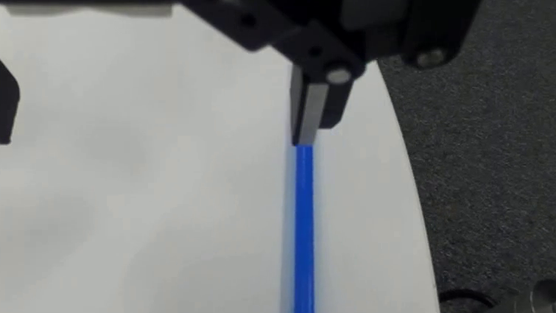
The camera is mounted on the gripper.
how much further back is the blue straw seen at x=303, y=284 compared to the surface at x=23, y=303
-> 0.028 metres
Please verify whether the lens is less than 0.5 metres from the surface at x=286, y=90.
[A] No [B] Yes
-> B
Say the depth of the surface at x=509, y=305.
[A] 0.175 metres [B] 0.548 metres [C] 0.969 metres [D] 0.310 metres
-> D
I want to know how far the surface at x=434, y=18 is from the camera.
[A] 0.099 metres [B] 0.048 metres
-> A
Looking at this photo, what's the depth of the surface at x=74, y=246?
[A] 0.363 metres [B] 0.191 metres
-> B
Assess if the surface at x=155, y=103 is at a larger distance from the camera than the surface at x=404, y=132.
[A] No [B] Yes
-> A
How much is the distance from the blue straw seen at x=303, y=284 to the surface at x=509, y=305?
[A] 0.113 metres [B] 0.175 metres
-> B
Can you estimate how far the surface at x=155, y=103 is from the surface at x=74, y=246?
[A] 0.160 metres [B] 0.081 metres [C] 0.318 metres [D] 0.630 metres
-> B
